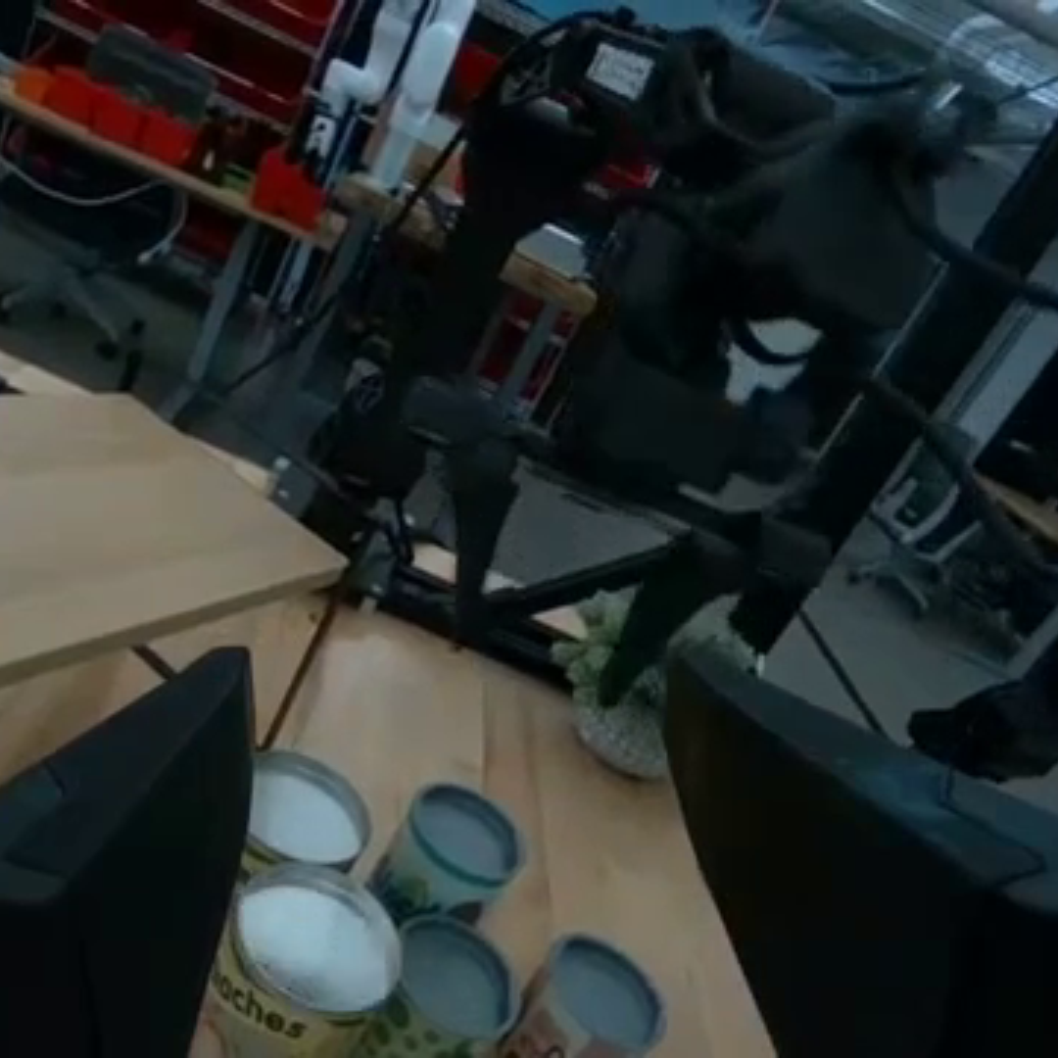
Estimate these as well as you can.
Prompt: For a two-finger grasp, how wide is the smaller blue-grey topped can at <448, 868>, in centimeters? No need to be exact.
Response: Approximately 6 cm.

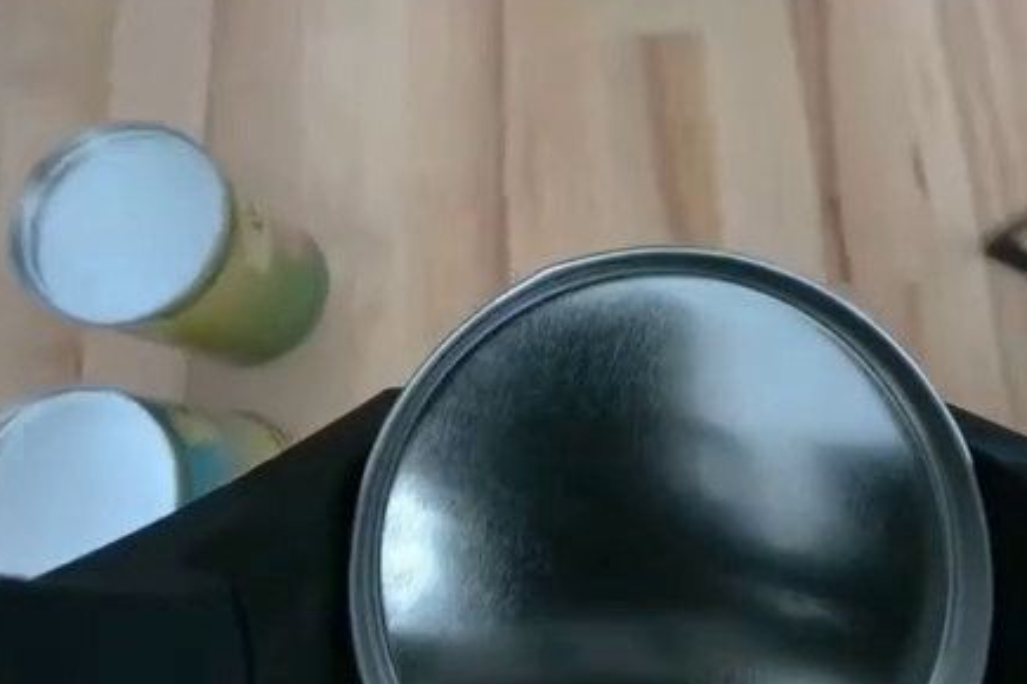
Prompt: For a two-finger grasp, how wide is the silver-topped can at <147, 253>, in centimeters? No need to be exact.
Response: Approximately 6 cm.

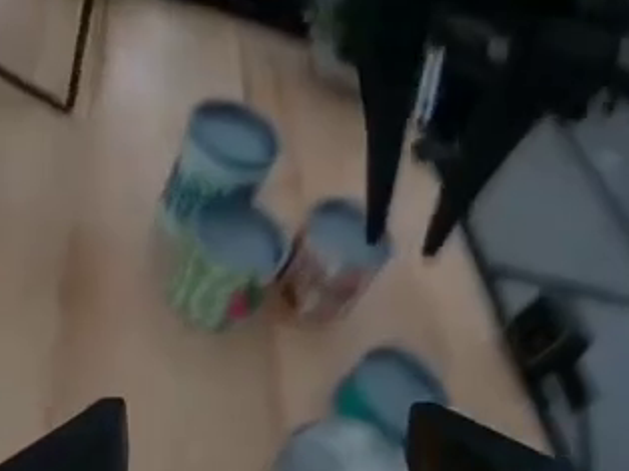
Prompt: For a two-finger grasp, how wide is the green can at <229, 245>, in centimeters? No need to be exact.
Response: Approximately 8 cm.

